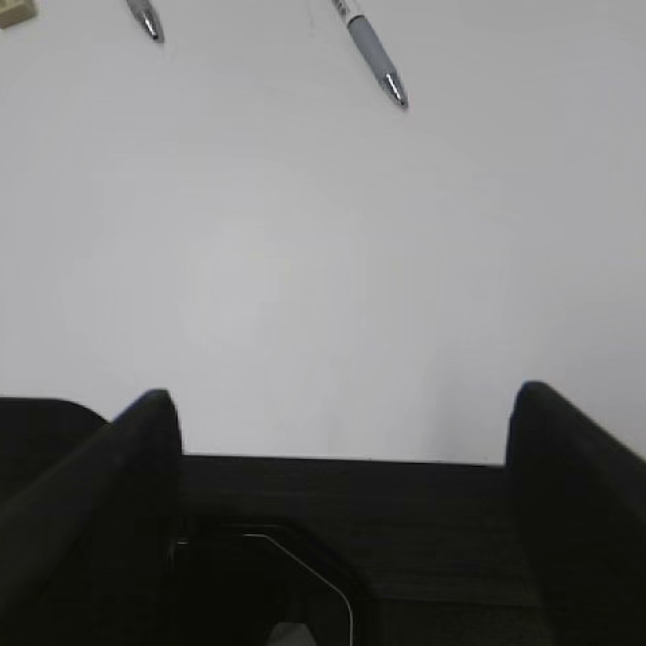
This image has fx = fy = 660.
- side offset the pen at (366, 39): 1.6 cm right.
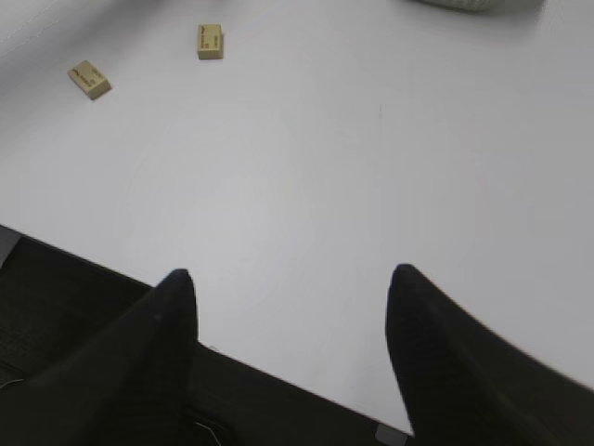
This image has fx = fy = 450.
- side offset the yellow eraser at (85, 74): 17.6 cm left.
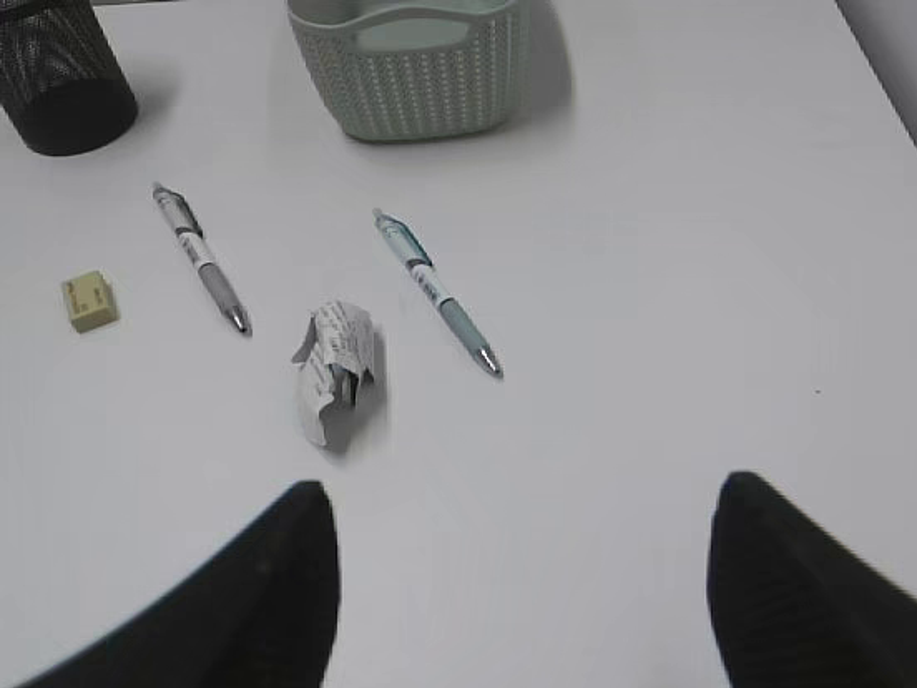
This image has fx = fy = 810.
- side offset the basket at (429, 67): 4.9 cm left.
